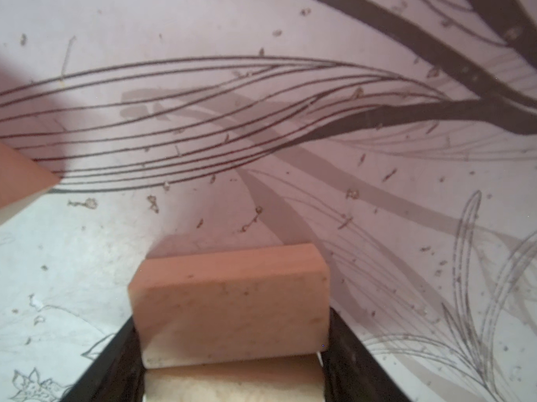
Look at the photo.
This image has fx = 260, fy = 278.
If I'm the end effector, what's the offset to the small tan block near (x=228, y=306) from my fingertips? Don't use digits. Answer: Zero centimetres to the left; two centimetres up; one centimetre back
